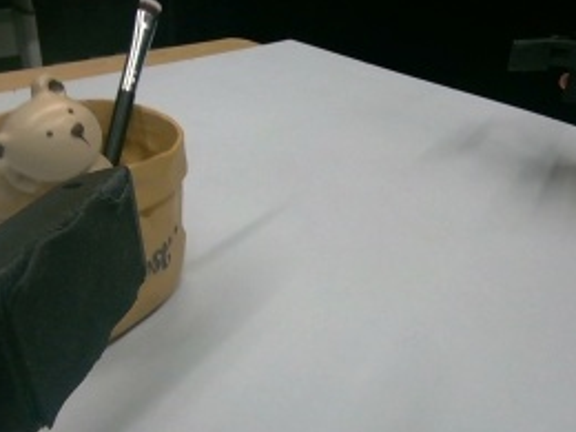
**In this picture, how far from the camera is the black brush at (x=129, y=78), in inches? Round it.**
Approximately 9 in.

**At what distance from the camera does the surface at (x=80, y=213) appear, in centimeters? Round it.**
Approximately 7 cm.

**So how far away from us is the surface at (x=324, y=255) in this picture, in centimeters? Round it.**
Approximately 27 cm.

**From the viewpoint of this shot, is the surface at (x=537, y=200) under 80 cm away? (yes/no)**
Yes.

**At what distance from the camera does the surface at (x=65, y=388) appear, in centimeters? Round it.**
Approximately 7 cm.

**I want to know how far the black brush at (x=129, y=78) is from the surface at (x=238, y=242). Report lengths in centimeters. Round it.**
Approximately 10 cm.

